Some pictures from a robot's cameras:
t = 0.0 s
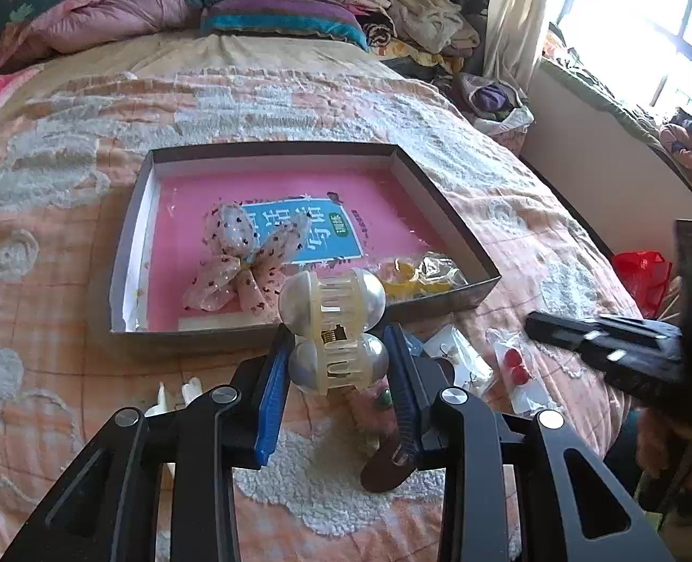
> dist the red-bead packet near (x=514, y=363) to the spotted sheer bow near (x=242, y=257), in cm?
The actual distance between the red-bead packet near (x=514, y=363) and the spotted sheer bow near (x=242, y=257) is close to 24 cm.
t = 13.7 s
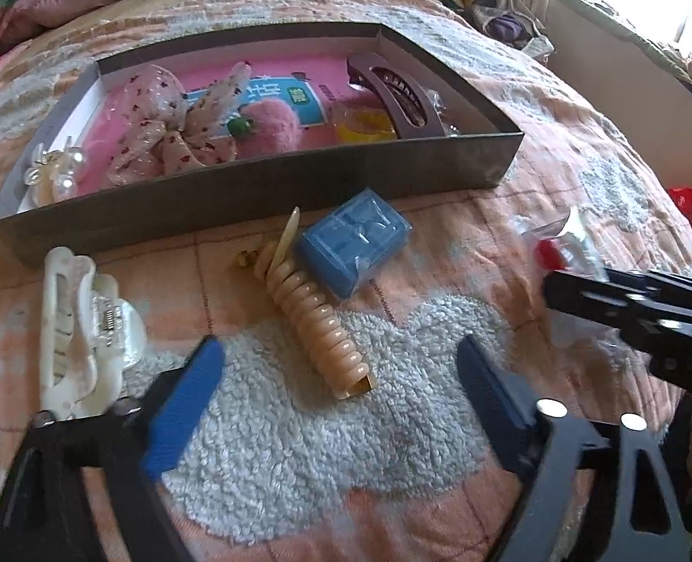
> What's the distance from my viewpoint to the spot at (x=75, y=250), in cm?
The image puts the spot at (x=75, y=250) at a depth of 12 cm.
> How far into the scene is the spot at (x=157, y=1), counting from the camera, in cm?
From where the picture was taken, the spot at (x=157, y=1) is about 49 cm away.
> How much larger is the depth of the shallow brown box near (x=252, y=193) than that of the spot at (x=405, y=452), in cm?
How much farther the shallow brown box near (x=252, y=193) is than the spot at (x=405, y=452) from the camera: 2 cm.
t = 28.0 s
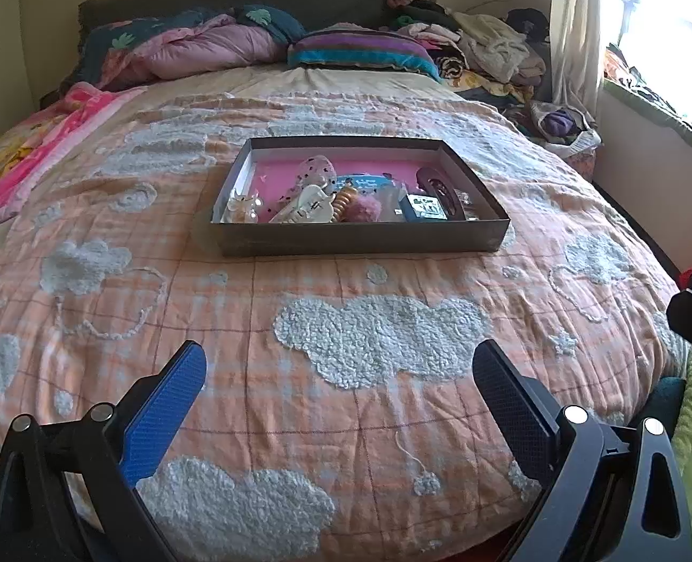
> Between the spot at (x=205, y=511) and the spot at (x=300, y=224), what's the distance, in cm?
Taking depth into account, the spot at (x=205, y=511) and the spot at (x=300, y=224) are 25 cm apart.
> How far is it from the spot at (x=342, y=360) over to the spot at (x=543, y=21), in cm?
The straight-line distance between the spot at (x=342, y=360) and the spot at (x=543, y=21) is 236 cm.
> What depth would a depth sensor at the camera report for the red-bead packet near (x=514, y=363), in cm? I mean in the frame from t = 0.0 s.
The distance from the camera to the red-bead packet near (x=514, y=363) comes out to 25 cm.
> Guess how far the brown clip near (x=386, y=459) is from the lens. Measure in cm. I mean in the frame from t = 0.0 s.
The brown clip near (x=386, y=459) is at a depth of 18 cm.
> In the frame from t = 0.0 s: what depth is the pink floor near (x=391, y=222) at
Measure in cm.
The pink floor near (x=391, y=222) sits 34 cm from the camera.
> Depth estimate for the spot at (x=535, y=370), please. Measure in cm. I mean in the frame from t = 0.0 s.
The spot at (x=535, y=370) is at a depth of 26 cm.
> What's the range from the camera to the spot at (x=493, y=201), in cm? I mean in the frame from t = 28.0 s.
Measured from the camera, the spot at (x=493, y=201) is 34 cm away.
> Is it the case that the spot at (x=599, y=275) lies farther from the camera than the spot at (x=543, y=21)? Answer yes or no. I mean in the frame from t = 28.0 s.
No
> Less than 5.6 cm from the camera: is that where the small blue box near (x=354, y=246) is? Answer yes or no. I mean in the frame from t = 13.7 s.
No
